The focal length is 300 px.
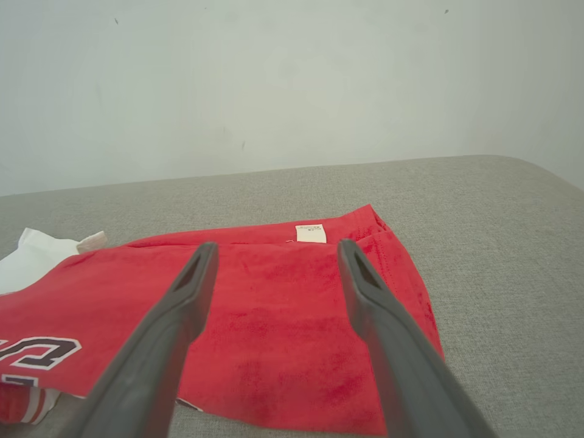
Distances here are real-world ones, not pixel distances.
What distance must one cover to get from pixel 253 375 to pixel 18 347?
0.487 ft

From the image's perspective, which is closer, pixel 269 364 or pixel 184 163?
pixel 269 364

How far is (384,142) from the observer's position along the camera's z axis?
2.108ft

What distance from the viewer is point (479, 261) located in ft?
0.856

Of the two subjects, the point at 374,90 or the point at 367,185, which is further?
the point at 374,90

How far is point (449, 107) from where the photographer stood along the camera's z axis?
604 millimetres

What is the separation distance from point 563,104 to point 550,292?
564 mm

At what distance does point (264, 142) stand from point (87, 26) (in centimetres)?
38.5

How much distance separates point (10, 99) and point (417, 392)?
892mm

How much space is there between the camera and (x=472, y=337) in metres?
0.202

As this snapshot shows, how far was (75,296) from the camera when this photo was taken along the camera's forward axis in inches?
8.12

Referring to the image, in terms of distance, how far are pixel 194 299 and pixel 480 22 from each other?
2.243 feet

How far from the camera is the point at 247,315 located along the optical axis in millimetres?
205

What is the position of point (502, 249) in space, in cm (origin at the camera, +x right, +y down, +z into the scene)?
(19.3, 2.8, 27.2)

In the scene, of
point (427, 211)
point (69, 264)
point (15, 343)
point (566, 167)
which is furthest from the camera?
point (566, 167)

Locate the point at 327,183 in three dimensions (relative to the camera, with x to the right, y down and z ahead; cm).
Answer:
(4.9, -4.9, 41.8)

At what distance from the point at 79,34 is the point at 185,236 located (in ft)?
1.829

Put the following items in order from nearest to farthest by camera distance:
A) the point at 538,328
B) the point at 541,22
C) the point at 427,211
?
1. the point at 538,328
2. the point at 427,211
3. the point at 541,22

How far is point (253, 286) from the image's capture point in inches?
8.94

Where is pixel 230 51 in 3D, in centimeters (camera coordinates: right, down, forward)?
(-11.4, -31.2, 57.4)

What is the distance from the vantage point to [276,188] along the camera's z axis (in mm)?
413

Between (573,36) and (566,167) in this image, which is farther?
(566,167)

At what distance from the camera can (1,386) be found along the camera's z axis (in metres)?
0.163
